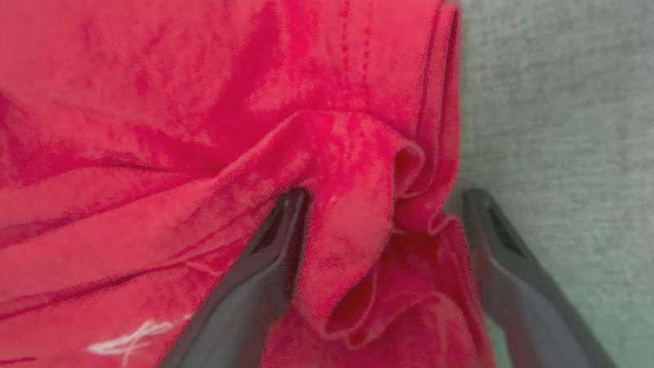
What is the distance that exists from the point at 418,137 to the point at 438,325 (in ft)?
0.154

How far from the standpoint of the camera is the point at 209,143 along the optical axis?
103mm

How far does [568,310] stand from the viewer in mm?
67

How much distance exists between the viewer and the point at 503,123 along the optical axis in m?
0.084

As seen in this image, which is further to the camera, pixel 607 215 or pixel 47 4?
pixel 47 4

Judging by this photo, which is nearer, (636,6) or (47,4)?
(636,6)

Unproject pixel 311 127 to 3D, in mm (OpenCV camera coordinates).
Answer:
(-4, -13, 96)

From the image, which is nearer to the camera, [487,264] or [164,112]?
[487,264]

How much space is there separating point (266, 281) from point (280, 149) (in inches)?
1.23

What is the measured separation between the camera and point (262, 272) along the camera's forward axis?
0.083m

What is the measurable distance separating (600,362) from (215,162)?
0.091 meters

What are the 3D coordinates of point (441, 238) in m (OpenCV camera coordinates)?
(0.028, 0.013, 0.097)

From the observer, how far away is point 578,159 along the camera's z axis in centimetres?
8.1

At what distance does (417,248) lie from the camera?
99mm

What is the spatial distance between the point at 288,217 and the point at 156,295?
4.5cm

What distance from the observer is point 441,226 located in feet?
0.309

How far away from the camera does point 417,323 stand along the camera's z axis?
0.098 m

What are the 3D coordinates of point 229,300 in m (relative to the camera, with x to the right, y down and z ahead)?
(-0.018, 0.021, 0.076)

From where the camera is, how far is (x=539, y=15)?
0.078 metres

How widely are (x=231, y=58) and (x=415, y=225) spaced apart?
58 millimetres

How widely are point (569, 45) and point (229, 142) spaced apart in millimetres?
80
